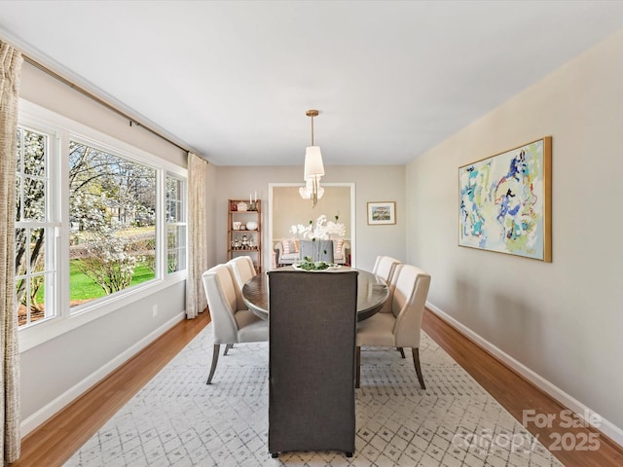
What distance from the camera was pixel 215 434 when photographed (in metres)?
1.86

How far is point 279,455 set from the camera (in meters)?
1.69

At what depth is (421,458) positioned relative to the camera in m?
1.66

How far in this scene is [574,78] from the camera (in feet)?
6.67

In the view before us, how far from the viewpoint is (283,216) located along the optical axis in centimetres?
919

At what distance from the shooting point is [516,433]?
1.84 meters

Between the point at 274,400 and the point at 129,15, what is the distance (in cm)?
216

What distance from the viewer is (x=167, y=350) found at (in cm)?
309

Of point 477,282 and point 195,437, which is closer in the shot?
point 195,437

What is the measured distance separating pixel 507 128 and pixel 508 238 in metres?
0.99

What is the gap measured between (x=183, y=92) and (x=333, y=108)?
1305 mm

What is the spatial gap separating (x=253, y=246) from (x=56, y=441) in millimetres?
3748

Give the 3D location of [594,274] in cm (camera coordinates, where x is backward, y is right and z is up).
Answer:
(-192, 180, -26)

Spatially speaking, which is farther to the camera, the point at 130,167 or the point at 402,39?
the point at 130,167

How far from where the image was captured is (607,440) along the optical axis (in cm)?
179

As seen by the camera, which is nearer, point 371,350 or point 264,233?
point 371,350

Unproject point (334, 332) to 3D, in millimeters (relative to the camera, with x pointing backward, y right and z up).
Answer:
(-1559, 118, -512)

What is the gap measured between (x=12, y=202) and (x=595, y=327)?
357cm

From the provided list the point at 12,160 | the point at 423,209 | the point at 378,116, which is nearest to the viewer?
the point at 12,160

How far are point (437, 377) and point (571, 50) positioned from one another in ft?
8.26

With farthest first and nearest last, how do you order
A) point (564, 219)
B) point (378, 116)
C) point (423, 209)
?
1. point (423, 209)
2. point (378, 116)
3. point (564, 219)

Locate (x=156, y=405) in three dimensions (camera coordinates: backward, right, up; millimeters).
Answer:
(-2154, -1111, -1230)

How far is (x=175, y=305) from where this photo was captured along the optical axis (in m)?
3.94
